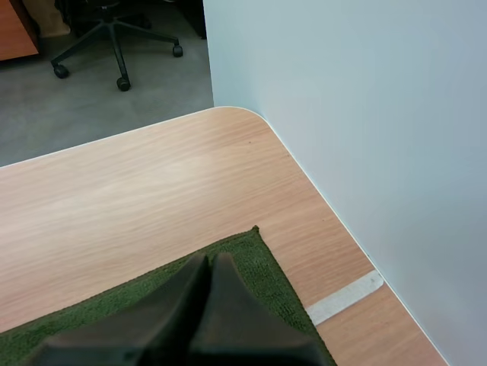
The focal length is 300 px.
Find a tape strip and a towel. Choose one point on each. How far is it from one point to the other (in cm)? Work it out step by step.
Tape strip: at (344, 295), depth ≈ 19.8 cm
Towel: at (268, 277), depth ≈ 20.2 cm
Offset in the image plane ≈ 5.2 cm
Depth offset = 20.2 − 19.8 = 0.4 cm
Straight-line distance = √(offset in the image plane² + depth offset²) = √(5.2² + 0.4²) = 5.2 cm
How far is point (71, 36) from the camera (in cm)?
171.5
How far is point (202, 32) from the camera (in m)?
1.696
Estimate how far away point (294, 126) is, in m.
0.248
